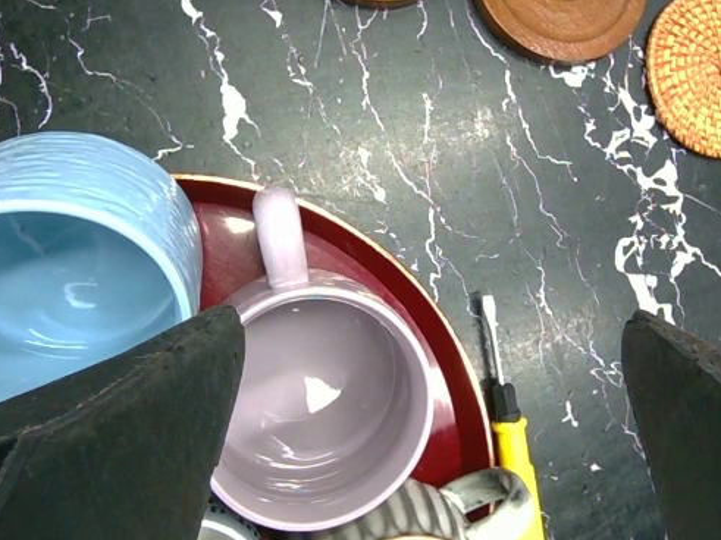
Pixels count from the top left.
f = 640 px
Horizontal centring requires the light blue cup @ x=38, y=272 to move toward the right.
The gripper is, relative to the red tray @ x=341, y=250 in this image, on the right.
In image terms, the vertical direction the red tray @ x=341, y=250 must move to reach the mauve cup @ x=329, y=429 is down.
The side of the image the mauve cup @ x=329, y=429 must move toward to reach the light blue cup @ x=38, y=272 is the left.
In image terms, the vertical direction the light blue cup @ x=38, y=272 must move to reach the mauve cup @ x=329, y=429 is down.
